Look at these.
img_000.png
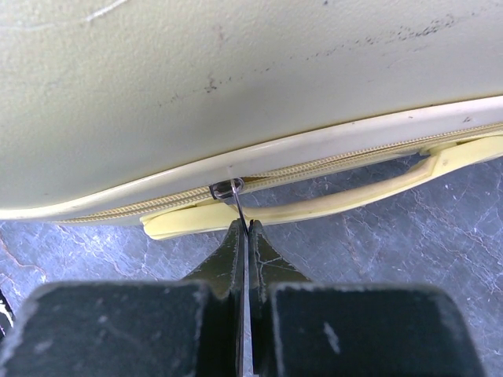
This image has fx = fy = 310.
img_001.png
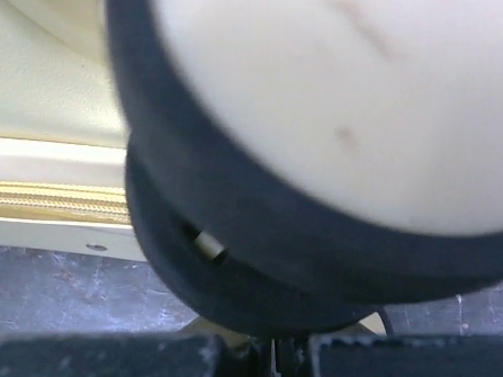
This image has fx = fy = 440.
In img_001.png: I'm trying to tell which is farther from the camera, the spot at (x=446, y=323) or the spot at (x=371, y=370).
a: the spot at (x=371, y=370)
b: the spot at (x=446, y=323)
b
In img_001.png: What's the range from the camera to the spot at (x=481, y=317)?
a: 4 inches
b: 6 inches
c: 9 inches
c
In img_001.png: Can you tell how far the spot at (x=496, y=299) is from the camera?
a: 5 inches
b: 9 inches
b
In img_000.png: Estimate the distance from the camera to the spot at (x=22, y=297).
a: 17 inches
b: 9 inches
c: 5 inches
b
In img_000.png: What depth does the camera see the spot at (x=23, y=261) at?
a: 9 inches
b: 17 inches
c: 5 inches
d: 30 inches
a
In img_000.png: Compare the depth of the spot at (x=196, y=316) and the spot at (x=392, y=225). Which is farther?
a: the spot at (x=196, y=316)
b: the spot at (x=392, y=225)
b
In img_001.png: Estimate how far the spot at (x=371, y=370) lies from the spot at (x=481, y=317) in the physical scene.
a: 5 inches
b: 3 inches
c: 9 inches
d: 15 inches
c
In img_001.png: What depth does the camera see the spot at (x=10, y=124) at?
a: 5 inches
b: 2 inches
a
